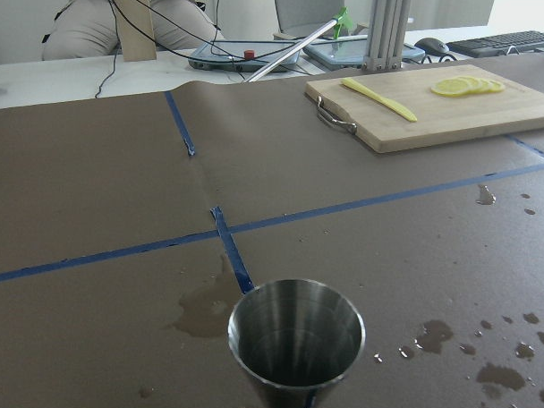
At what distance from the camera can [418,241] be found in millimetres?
368

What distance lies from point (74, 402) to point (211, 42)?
46.02 inches

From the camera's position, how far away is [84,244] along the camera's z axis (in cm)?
36.3

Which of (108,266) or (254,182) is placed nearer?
(108,266)

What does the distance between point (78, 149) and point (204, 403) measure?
1.251 ft

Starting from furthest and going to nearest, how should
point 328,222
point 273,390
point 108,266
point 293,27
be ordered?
point 293,27, point 328,222, point 108,266, point 273,390

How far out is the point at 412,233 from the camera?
0.378m

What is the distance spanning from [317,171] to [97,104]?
1.246 feet

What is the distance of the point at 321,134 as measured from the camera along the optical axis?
54.9 centimetres

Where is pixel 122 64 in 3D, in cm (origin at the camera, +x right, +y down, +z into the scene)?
(-42.3, -39.3, 117.3)

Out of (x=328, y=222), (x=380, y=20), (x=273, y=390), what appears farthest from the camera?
(x=380, y=20)

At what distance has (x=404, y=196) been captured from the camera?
0.428 metres

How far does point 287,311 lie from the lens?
0.168 meters

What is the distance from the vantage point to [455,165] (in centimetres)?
48.2

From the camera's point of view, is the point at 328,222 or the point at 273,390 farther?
the point at 328,222

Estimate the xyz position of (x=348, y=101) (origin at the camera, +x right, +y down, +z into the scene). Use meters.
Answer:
(0.110, -0.147, 0.600)

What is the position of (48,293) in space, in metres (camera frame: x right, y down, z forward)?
(-0.170, 0.068, 0.314)

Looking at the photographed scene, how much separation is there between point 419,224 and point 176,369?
25.1 centimetres

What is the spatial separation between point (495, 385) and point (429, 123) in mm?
360

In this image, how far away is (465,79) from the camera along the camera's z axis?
648mm

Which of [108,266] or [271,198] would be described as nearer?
[108,266]

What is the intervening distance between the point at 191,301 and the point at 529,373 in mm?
229

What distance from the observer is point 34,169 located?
18.55 inches
